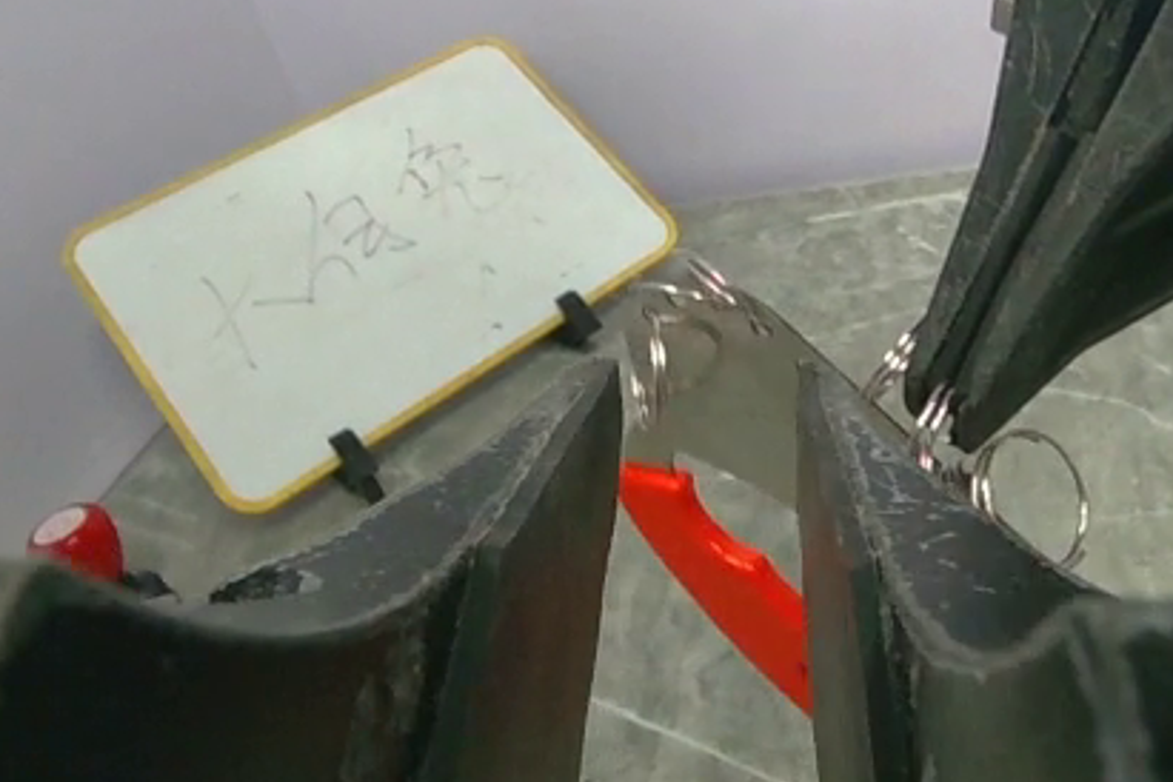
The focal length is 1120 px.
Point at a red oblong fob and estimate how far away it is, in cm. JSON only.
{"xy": [81, 537], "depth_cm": 50.7}
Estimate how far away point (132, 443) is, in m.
0.711
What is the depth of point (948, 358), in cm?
17.1
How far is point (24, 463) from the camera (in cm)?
64.0
